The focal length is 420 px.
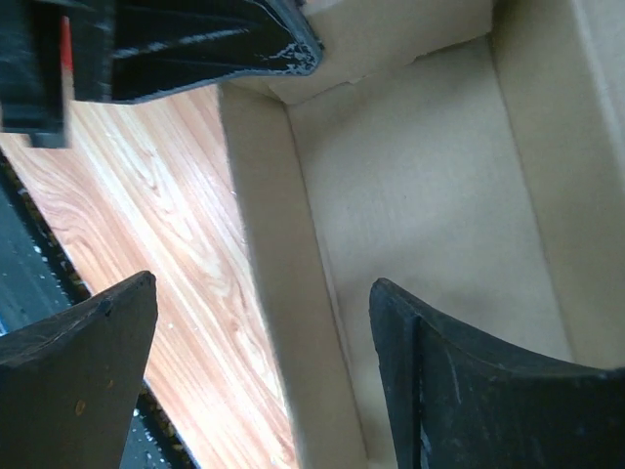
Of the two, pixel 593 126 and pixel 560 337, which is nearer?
pixel 593 126

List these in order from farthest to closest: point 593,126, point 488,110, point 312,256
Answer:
point 312,256
point 488,110
point 593,126

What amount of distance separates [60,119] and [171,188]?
119 mm

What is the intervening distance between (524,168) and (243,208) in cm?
11.2

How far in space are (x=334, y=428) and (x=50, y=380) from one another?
5.28 inches

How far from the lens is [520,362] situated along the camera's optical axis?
75 millimetres

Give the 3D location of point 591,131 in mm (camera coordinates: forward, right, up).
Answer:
(127, 81, 30)

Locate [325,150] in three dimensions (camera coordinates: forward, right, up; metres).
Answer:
(0.194, 0.006, 0.038)

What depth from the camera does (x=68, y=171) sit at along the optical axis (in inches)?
9.45

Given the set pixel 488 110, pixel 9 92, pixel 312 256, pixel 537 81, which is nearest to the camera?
pixel 9 92

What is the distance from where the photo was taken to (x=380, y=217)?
0.629ft

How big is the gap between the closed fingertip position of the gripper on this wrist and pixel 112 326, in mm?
55

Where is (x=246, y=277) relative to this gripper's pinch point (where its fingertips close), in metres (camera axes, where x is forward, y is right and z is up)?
(0.068, -0.016, -0.005)

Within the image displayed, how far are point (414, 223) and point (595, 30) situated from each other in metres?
0.09

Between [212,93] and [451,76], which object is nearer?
[451,76]

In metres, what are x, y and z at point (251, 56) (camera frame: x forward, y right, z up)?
(0.139, -0.021, 0.060)

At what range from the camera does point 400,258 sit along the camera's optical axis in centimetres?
19.2

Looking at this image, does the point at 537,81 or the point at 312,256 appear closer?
the point at 537,81

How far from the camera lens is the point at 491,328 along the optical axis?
0.18 meters

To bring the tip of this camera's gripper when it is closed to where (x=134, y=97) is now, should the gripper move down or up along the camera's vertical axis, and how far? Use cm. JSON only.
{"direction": "up", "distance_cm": 6.0}

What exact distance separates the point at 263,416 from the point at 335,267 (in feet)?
0.31

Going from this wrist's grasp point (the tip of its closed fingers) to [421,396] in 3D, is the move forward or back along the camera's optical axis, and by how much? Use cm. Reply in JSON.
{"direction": "back", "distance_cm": 5.4}

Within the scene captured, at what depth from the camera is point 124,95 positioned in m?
0.12

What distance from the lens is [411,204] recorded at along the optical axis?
0.19 m

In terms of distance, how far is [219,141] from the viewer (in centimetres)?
20.9

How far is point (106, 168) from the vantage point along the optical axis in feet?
0.76

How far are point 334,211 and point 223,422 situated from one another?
0.14m
